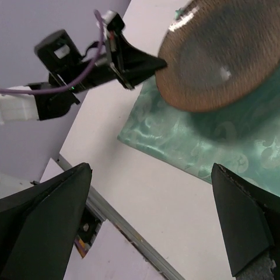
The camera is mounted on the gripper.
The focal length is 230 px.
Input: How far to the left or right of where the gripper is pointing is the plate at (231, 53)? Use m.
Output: right: 0.115 m
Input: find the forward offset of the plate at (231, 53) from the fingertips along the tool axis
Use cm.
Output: 25.3 cm
